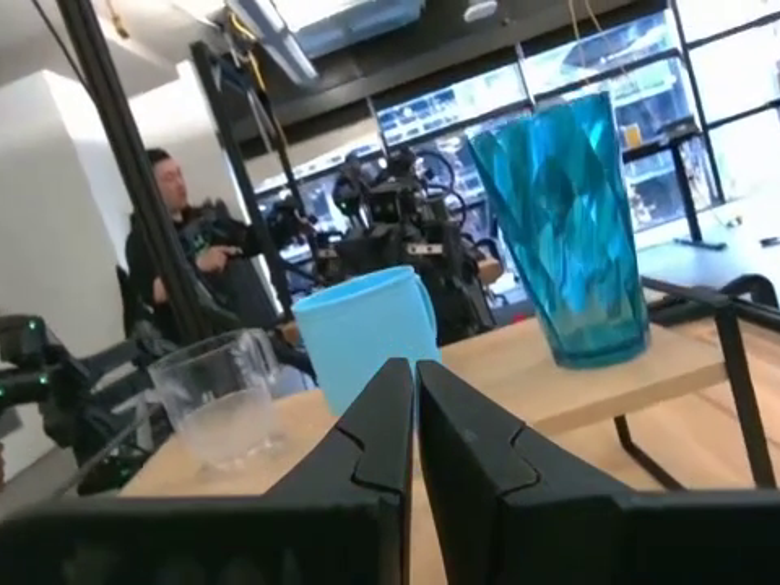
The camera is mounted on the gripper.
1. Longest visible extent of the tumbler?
Best guess, 15.5 cm.
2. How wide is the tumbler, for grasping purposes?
Something like 7.3 cm.
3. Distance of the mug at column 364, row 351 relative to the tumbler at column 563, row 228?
13.7 cm
